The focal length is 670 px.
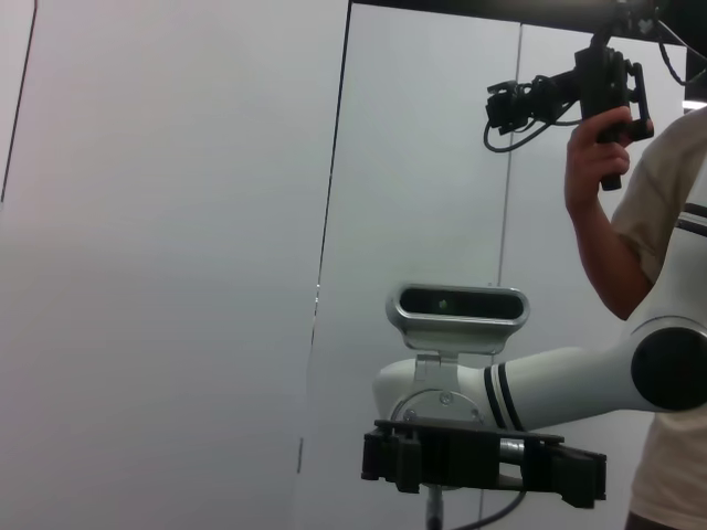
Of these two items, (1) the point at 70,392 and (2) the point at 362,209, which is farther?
(2) the point at 362,209

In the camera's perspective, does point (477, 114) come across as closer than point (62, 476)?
No

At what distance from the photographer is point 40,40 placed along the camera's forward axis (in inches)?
33.37

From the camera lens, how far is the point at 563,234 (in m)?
1.367

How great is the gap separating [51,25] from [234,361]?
1.578ft

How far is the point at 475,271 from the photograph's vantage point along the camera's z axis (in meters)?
1.342

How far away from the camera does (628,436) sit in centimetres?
133.1

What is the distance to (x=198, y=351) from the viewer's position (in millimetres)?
804

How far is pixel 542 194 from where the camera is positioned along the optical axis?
1.383m

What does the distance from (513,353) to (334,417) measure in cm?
36.8

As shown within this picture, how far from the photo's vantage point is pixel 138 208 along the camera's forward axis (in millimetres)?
825

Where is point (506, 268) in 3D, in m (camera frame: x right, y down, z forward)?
(0.320, 0.001, 1.346)

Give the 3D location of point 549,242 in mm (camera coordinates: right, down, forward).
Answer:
(410, -53, 1362)

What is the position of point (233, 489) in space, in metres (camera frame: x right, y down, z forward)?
(-0.130, 0.257, 0.785)

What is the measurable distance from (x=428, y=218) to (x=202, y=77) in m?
0.627

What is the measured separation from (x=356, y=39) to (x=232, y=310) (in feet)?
2.787

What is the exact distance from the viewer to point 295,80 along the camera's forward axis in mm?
867

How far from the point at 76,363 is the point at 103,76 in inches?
14.03

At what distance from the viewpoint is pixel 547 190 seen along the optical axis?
1386 millimetres

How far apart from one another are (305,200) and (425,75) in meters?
0.709

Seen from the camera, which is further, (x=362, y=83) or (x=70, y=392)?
(x=362, y=83)
